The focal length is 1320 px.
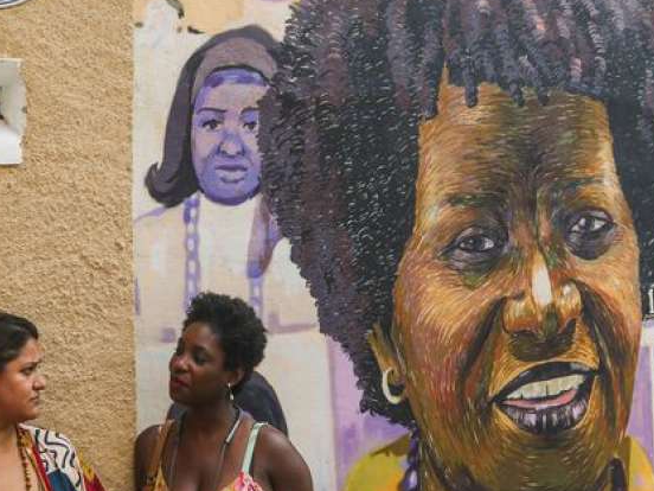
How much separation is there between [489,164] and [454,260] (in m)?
0.39

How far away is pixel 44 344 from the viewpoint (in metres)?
3.44

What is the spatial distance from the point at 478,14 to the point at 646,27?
0.92 meters

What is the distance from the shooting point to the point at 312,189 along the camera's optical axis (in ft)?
14.6

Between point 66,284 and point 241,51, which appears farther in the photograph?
point 241,51

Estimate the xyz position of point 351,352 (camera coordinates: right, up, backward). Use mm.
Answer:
(83, -368, -4566)

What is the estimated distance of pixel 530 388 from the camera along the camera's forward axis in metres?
4.98

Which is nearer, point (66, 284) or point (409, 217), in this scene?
point (66, 284)

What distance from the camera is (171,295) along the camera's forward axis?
163 inches

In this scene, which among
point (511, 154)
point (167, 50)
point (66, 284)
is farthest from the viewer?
point (511, 154)

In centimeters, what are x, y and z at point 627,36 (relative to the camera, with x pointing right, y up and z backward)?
(121, 84, -534)

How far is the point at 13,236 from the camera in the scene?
340 centimetres

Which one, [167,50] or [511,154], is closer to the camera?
[167,50]

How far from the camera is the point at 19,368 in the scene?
10.5 ft

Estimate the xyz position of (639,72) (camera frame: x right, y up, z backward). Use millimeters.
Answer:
(1269, 701, -5380)

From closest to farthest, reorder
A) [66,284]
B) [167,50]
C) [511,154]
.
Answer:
1. [66,284]
2. [167,50]
3. [511,154]

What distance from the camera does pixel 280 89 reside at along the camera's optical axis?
14.4ft

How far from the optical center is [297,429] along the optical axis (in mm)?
4442

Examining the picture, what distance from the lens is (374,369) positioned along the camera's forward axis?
4.61 metres

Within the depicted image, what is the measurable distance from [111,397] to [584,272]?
2.25m

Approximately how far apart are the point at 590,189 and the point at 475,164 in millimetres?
592

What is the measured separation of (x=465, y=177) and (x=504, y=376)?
0.75m

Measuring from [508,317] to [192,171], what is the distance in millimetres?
1402
